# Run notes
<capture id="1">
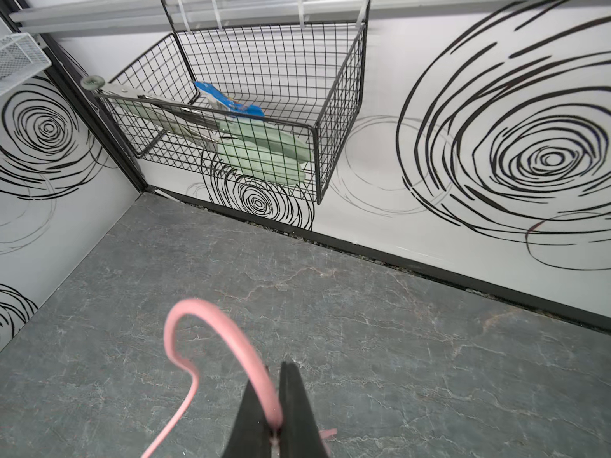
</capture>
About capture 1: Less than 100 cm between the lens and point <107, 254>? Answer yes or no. Yes.
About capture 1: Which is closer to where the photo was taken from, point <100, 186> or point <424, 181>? Point <424, 181>.
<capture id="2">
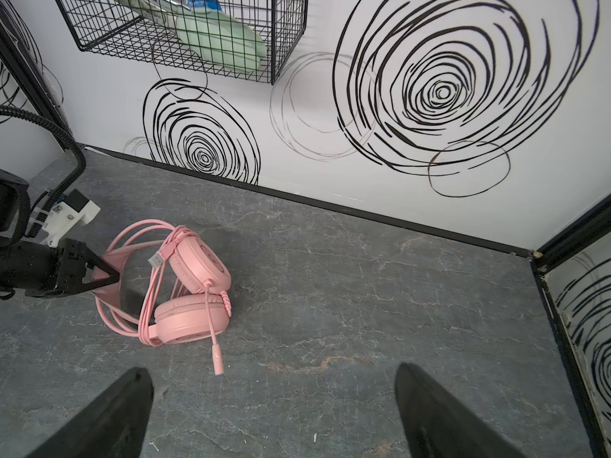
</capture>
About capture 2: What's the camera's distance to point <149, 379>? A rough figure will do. Roughly 9 cm.
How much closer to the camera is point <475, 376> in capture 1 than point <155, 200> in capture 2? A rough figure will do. 12 cm.
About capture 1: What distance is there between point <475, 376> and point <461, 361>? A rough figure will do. Roughly 2 cm.
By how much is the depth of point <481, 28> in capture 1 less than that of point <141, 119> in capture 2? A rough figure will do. 32 cm.
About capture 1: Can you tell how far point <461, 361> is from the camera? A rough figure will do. Roughly 44 cm.
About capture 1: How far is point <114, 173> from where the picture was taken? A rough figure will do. Roughly 71 cm.
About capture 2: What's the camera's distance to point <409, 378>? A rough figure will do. Roughly 9 cm.
